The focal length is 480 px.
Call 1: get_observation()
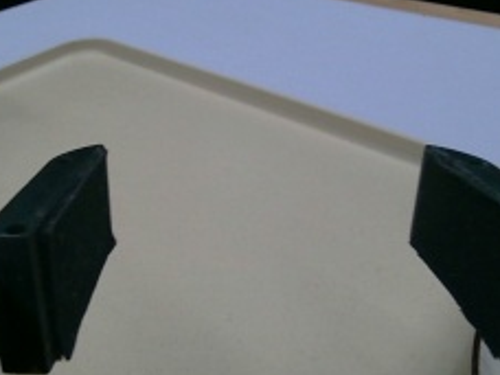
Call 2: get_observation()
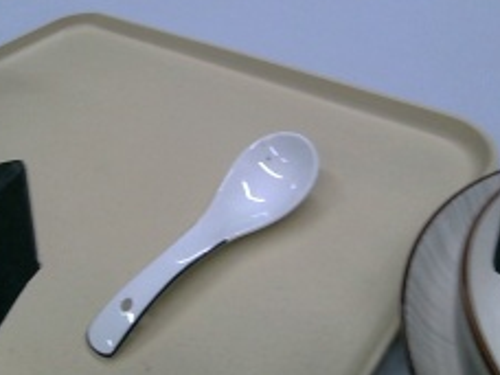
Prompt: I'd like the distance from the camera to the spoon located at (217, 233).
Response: 9.0 inches.

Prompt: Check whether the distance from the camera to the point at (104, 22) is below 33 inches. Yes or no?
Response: Yes.

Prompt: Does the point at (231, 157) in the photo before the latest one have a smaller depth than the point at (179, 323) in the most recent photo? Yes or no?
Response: No.

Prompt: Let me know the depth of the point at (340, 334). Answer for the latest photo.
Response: 7.5 inches.

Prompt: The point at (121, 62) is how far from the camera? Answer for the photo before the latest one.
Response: 15.2 inches.

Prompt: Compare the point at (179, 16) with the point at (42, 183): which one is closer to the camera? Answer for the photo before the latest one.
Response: The point at (42, 183).

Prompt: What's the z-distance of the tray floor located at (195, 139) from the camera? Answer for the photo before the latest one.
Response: 11.7 inches.

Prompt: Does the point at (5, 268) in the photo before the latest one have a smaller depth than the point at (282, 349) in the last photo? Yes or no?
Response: Yes.

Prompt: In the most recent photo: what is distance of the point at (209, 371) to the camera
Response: 7.3 inches.

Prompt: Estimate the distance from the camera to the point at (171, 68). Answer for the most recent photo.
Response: 13.9 inches.

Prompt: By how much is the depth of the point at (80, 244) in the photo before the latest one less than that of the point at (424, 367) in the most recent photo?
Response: 2.8 inches.

